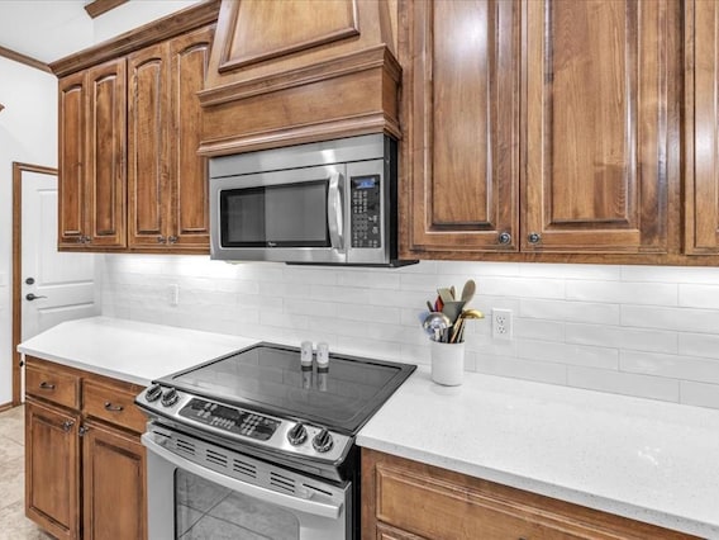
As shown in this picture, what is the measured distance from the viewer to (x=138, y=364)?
172cm

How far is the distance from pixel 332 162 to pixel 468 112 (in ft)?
1.61

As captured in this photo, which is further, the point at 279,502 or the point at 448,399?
the point at 448,399

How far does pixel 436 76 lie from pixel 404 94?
0.12 m

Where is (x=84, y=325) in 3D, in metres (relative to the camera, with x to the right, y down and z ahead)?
(-1.69, 0.34, 2.41)

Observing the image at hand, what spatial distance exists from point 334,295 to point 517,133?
41.2 inches

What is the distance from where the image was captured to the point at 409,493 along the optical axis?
111cm

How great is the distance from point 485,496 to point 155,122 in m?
2.10

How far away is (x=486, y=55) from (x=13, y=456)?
12.6 feet

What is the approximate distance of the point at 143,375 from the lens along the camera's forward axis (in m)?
1.59

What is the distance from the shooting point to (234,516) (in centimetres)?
134

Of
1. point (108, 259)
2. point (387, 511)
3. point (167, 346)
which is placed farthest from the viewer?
point (108, 259)

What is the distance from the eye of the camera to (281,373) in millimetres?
1642

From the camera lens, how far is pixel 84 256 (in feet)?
13.1

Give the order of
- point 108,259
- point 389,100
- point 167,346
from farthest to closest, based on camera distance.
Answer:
point 108,259 → point 167,346 → point 389,100

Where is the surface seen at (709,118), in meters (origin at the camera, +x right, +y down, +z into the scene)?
(0.88, -0.38, 1.06)

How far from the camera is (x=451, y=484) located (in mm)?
1063

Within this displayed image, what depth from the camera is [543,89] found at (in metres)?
1.24

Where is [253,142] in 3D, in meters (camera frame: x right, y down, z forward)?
(-0.42, -0.51, 1.58)

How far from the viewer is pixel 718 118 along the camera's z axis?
41.4 inches

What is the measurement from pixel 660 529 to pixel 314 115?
149 cm

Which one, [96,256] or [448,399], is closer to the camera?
[448,399]

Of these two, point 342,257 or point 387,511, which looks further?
point 342,257
